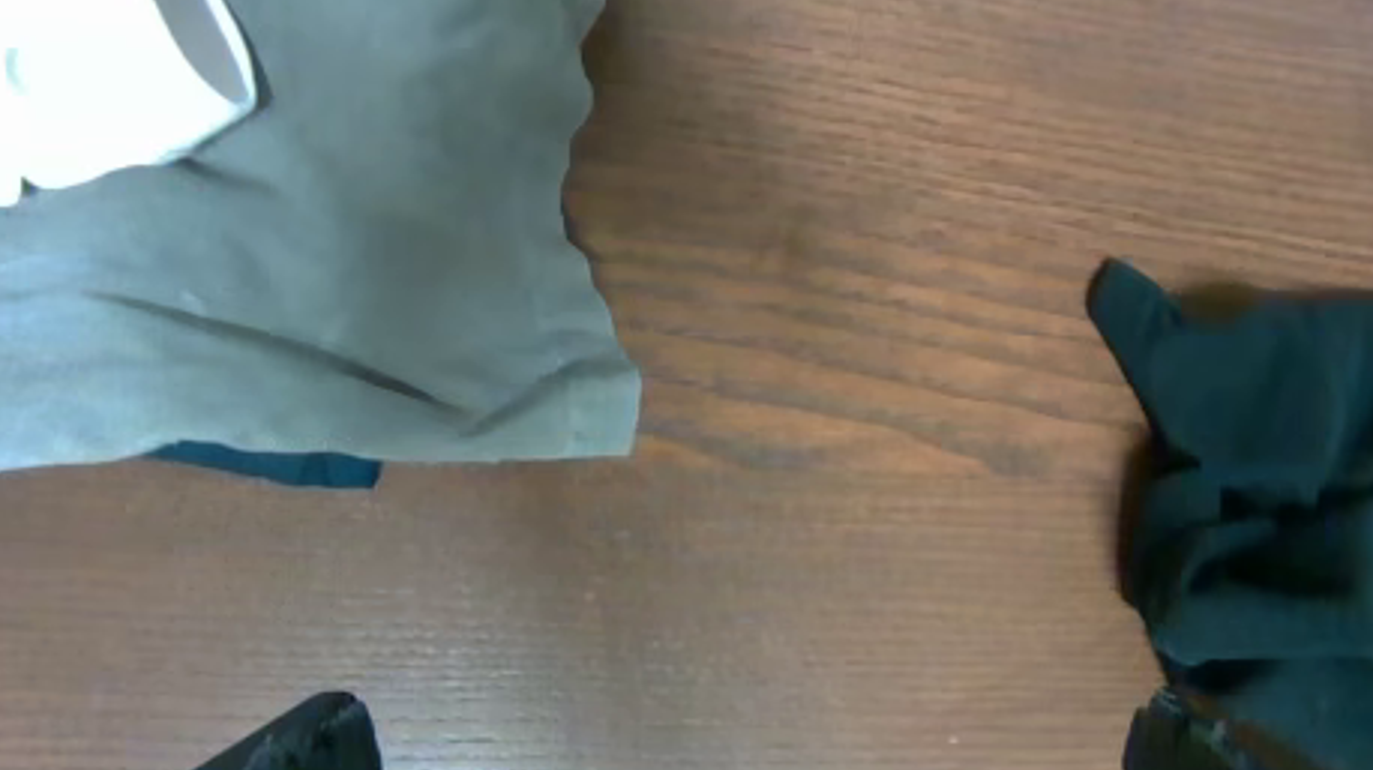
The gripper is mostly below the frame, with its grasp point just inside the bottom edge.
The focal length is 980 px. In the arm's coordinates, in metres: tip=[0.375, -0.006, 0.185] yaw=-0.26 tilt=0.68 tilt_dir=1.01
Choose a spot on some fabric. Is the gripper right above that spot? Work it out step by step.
Fabric: pixel (307, 292)
Going straight down, the gripper lands at: (590, 631)
Gap right in the image ≈ -0.068 m
Gap up in the image ≈ 0.074 m
Image right, in the arm's axes = (cos(yaw), sin(yaw)) = (cos(-0.26), sin(-0.26)) = (0.966, -0.257)
Image up, in the arm's axes = (-sin(yaw), cos(yaw)) = (0.257, 0.966)
Move = gap right · image right + gap up · image up = -0.068 · (0.966, -0.257) + 0.074 · (0.257, 0.966) = (-0.047, 0.089) m
Goal = tip + move = (0.375, -0.006) + (-0.047, 0.089) = (0.328, 0.083) m
Length of the move = √((-0.047)² + 0.089²) = 0.101 m
Lined up (within 0.02 m)? 0.101 ≥ 0.02, so no
